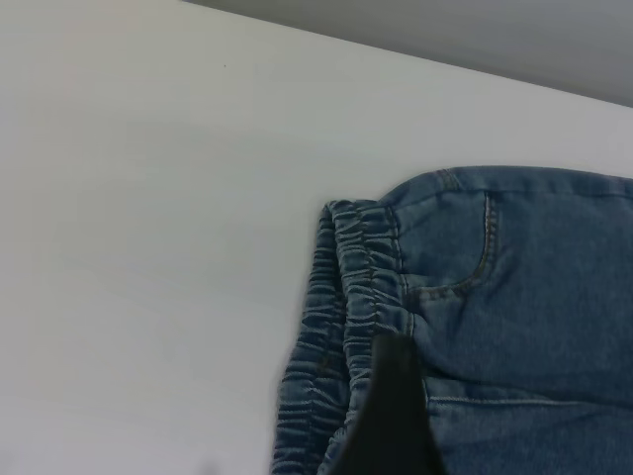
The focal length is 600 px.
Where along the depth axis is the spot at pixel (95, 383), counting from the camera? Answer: 0.327m
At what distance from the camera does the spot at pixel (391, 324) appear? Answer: 0.357m
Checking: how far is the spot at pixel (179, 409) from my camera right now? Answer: 0.329m
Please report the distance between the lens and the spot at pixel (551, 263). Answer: 0.418m
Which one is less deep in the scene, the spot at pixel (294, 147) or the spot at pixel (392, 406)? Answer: the spot at pixel (392, 406)
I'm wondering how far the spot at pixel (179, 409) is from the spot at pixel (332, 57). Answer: 0.294m
